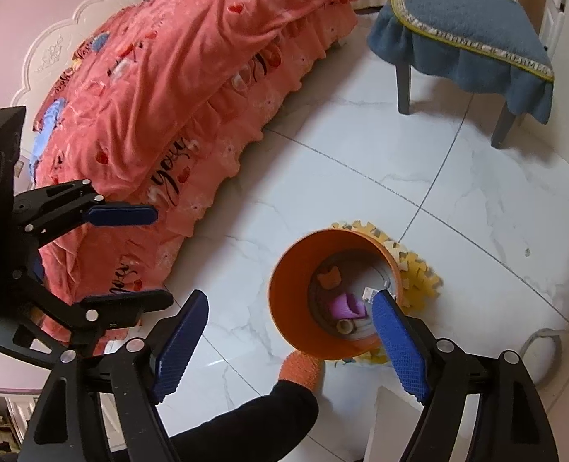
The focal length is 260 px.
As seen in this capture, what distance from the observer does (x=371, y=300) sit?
557mm

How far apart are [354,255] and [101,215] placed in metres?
0.559

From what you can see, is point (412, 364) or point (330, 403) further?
point (330, 403)

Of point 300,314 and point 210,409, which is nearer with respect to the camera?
point 300,314

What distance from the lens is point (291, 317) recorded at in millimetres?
459

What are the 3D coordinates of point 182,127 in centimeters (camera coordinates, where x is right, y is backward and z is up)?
(-28.1, -62.6, 28.6)

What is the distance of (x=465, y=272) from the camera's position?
574 millimetres

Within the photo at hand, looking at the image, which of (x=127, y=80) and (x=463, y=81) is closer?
(x=463, y=81)

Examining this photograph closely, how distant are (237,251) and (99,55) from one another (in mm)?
1656

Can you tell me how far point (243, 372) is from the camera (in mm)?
752

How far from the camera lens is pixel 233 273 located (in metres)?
0.851

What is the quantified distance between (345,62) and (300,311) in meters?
0.991

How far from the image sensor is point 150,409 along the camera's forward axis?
4.8 centimetres

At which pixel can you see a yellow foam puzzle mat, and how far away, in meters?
[416,274], 0.593 meters

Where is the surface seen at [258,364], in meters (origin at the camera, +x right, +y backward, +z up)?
(-0.085, -0.740, -0.427)

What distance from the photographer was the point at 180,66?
1.659ft

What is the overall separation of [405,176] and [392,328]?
72.7 cm

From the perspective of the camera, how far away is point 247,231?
0.870 meters
